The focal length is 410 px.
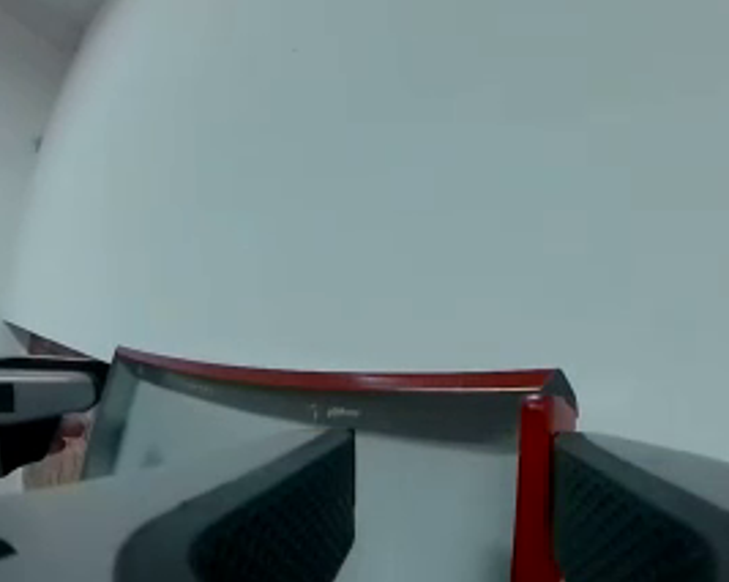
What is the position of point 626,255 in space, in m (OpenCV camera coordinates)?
(0.099, -0.011, 0.137)

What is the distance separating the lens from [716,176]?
11.4 cm

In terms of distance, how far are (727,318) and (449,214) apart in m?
0.129

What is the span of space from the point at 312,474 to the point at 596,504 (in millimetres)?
67

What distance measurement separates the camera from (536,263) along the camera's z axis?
0.531 feet

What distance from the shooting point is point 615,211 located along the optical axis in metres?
0.141

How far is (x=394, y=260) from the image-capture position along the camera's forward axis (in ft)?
0.698

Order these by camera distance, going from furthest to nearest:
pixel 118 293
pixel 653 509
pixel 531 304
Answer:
pixel 118 293 → pixel 531 304 → pixel 653 509

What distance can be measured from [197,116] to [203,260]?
0.187 m

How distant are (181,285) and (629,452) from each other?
1.199 ft

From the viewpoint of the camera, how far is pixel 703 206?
0.118m

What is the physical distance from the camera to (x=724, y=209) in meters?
0.112

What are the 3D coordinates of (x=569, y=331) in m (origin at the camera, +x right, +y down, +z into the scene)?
(0.079, 0.018, 0.150)

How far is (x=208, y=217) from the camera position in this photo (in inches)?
14.06

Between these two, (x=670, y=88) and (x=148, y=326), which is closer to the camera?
(x=670, y=88)

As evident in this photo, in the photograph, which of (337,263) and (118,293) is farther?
(118,293)

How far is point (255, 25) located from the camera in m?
0.386
